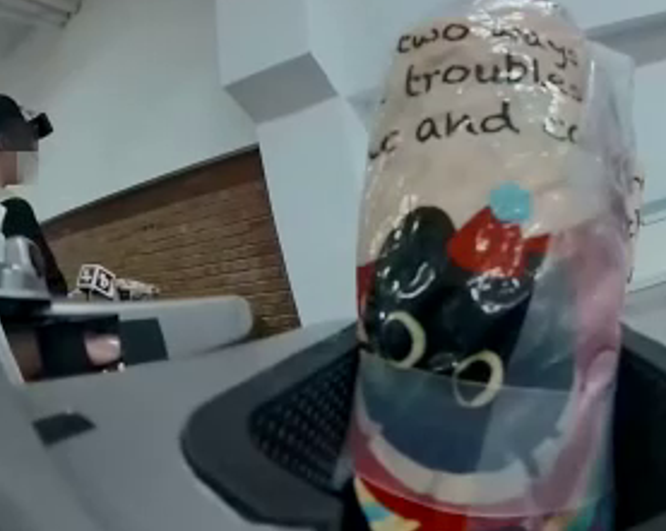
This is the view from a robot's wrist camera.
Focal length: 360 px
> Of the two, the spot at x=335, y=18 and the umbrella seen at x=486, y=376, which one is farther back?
spot at x=335, y=18
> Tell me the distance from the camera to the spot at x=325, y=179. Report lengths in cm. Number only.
139.8
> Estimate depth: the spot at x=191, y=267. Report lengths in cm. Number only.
217.3
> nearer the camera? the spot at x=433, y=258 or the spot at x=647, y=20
spot at x=433, y=258
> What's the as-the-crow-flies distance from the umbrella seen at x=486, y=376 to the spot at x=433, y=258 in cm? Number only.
2.8
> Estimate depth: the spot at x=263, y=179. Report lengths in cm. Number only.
179.2
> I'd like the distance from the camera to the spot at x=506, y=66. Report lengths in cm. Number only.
7.0
